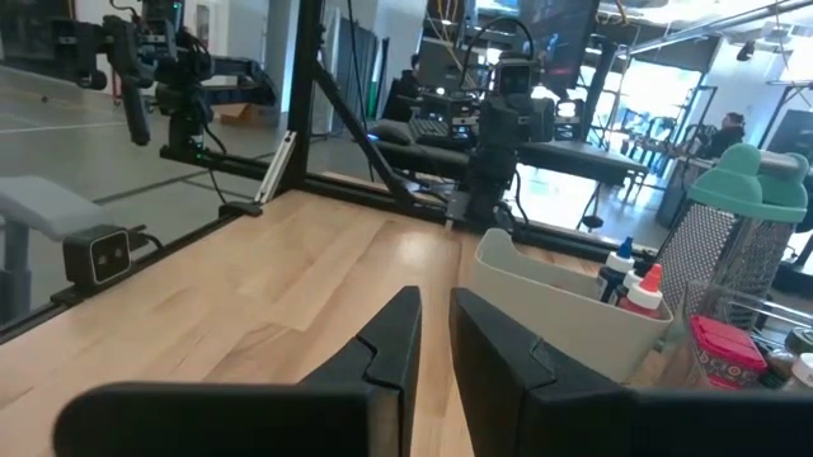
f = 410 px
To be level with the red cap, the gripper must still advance 25.0 cm.
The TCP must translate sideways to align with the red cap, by 22.3 cm to the right.
